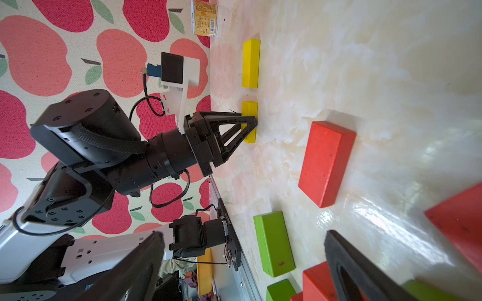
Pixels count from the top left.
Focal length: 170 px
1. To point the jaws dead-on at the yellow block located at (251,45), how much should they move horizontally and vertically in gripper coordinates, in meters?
0.011 meters right, 0.099 meters up
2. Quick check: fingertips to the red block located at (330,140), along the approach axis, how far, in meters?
around 0.049 meters
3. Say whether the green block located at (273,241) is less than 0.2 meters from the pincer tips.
yes
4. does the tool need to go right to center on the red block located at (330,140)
yes
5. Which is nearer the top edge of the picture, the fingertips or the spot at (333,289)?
the fingertips
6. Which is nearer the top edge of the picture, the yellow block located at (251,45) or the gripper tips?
the yellow block located at (251,45)
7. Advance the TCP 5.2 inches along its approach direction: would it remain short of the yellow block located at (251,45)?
yes
